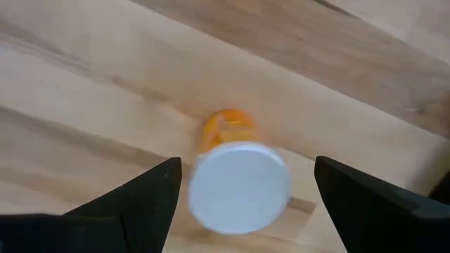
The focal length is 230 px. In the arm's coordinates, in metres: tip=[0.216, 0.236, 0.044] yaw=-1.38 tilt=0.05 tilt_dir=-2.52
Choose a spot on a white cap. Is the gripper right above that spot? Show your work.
White cap: at (240, 186)
Where the gripper would land: (252, 166)
Error right in the image: about -0.006 m
Error up in the image: about -0.003 m
Image right, in the arm's axes = (cos(yaw), sin(yaw)) = (cos(-1.38), sin(-1.38)) = (0.190, -0.982)
Image up, in the arm's axes = (-sin(yaw), cos(yaw)) = (0.982, 0.190)
Move = error right * image right + error up * image up = -0.006 * (0.190, -0.982) + (-0.003) * (0.982, 0.190) = (-0.004, 0.005) m
New position = tip + move = (0.216, 0.236) + (-0.004, 0.005) = (0.212, 0.241) m
Length of the move = sqrt((-0.004)^2 + 0.005^2) = 0.006 m
Lined up (within 0.02 m)? 0.006 < 0.02, so yes
